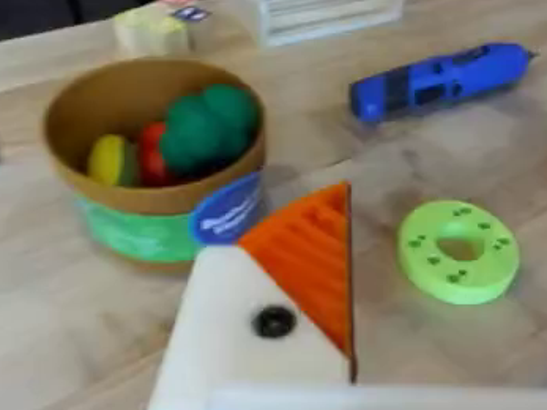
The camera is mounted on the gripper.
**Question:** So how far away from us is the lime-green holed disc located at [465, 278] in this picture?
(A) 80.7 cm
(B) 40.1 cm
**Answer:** (B) 40.1 cm

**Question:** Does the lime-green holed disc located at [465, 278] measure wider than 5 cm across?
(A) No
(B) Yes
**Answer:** (B) Yes

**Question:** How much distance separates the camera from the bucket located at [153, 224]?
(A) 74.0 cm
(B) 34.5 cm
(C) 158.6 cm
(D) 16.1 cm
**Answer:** (B) 34.5 cm

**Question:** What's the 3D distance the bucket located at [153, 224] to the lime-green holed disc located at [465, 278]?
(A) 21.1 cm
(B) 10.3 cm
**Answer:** (A) 21.1 cm

